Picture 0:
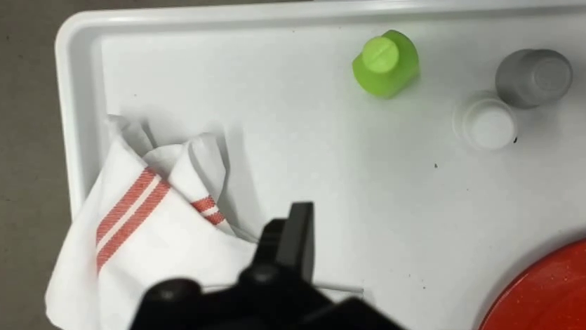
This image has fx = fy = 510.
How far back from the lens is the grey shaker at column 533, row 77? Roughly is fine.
Around 31cm.
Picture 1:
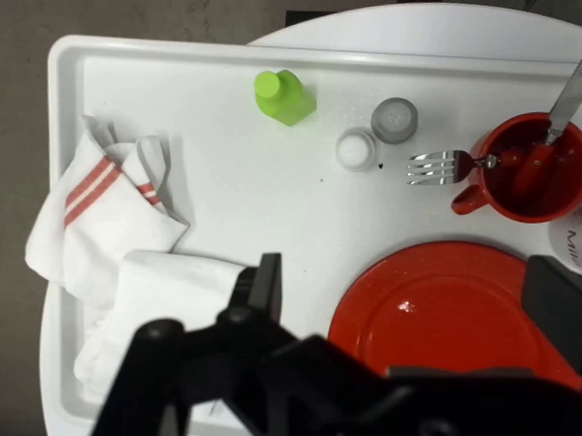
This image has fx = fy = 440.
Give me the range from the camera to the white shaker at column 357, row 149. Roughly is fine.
Around 39cm.
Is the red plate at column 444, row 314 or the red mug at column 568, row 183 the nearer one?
The red mug.
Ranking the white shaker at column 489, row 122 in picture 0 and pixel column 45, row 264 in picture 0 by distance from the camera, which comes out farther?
Pixel column 45, row 264 in picture 0.
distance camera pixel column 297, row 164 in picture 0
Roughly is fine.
Around 43cm.
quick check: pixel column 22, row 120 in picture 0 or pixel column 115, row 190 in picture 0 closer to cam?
Pixel column 115, row 190 in picture 0.
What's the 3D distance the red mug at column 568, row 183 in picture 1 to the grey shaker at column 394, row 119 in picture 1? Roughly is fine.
Around 16cm.
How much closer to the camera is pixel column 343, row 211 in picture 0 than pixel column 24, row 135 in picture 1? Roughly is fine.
98cm.
